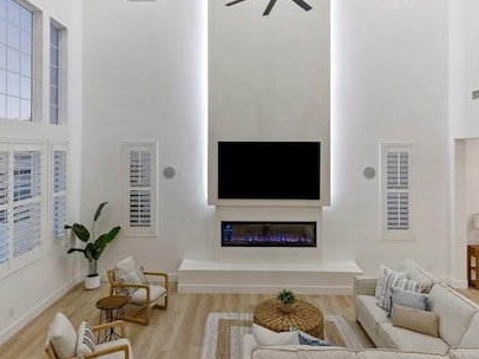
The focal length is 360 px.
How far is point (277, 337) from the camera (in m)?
3.049
